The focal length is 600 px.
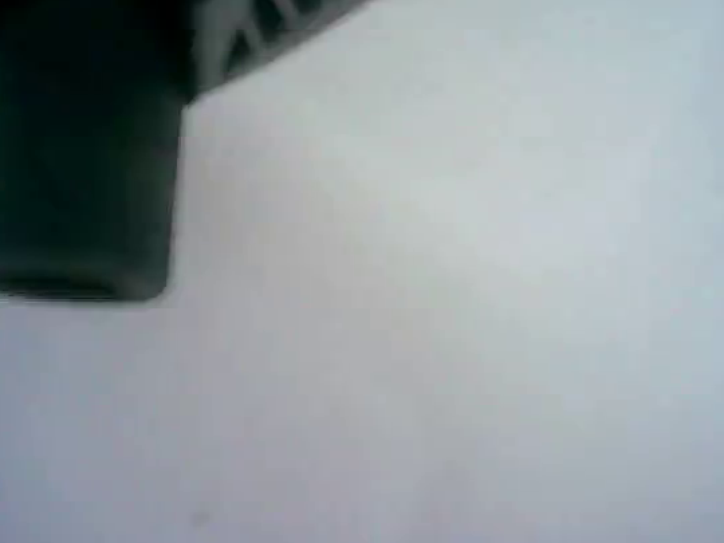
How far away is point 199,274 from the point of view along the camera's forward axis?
15.1cm

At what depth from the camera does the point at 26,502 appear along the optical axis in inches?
6.82

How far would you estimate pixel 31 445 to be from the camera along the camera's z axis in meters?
0.168

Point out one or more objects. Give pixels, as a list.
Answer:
- dark sleeve (61, 157)

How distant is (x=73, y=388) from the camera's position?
16.2cm

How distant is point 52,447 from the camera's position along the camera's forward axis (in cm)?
16.8

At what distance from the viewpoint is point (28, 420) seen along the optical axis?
0.543 ft

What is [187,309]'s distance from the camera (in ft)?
0.506

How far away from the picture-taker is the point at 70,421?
165 mm
